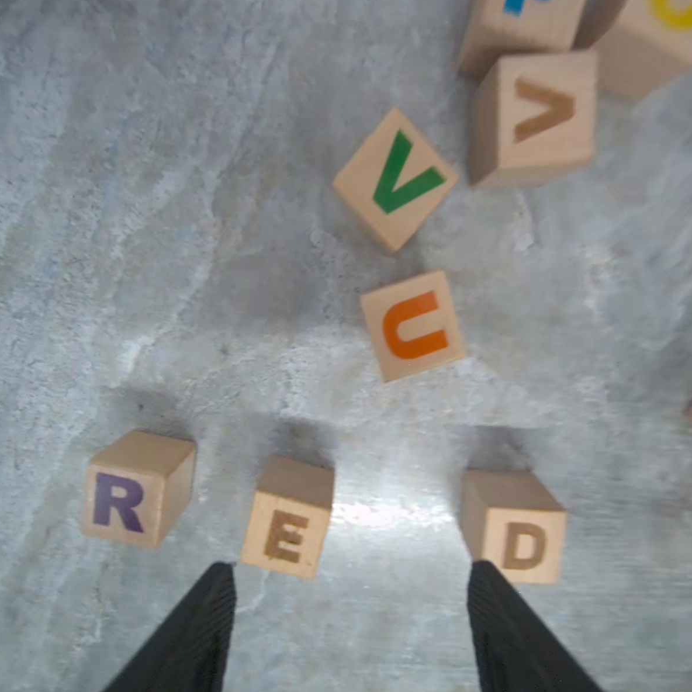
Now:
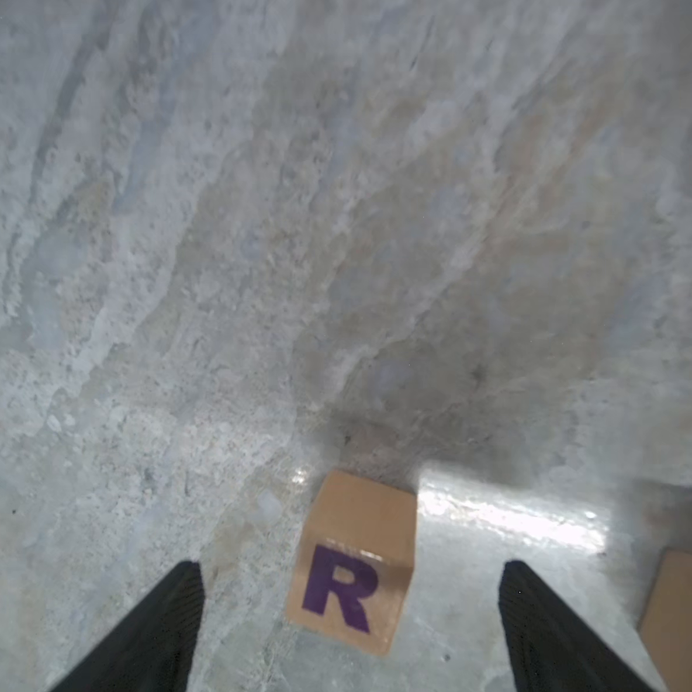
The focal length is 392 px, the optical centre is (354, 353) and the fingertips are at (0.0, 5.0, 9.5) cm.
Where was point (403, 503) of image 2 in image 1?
[179, 445]
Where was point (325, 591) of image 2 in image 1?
[108, 507]
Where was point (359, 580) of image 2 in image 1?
[130, 494]
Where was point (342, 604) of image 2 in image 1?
[121, 514]
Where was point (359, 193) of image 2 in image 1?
[126, 230]
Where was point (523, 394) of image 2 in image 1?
[255, 362]
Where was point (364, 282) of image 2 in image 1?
[138, 291]
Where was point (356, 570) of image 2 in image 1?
[127, 487]
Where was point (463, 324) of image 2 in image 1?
[209, 317]
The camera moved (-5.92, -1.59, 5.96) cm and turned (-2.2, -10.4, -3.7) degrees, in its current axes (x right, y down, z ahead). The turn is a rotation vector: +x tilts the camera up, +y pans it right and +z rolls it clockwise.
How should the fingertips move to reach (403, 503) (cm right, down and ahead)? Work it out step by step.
Match in image 1: (179, 445)
Lens distortion: small
Corrected for the turn = (179, 445) rotated by (2.2, 10.4, 3.7) degrees = (255, 416)
Disparity in x = 255 - 403 = -148 px
Pixels from centre = 255 - 354 = -99 px
Depth = (focal length · move right - pixels from centre · move ahead) / disparity = (392 · (-5.92) - (-99) · 5.96) / (-148) = (-2320.64 - (-590.04)) / (-148) = -1730.6 / (-148) = 11.7 cm
Right of the camera ≈ 1.5 cm
Down from the camera ≈ 4.2 cm
From the fingertips = (right, down, depth) - fingertips = (1.5, 4.2, 11.7) - (0.0, 5.0, 9.5) = (1.5, -0.8, 2.2) cm
Between the fingers? no
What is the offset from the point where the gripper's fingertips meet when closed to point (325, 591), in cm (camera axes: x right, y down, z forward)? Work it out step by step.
Match in image 1: (108, 507)
Lens distortion: small
Corrected for the turn = (108, 507) rotated by (2.2, 10.4, 3.7) degrees = (193, 465)
Disparity in x = 193 - 325 = -132 px
Pixels from centre = 193 - 354 = -161 px
Depth = (focal length · move right - pixels from centre · move ahead) / disparity = (392 · (-5.92) - (-161) · 5.96) / (-132) = (-2320.64 - (-959.56)) / (-132) = -1361.08 / (-132) = 10.3 cm
Right of the camera ≈ -0.8 cm
Down from the camera ≈ 5.8 cm
From the fingertips = (right, down, depth) - fingertips = (-0.8, 5.8, 10.3) - (0.0, 5.0, 9.5) = (-0.8, 0.8, 0.8) cm
Between the fingers? maybe
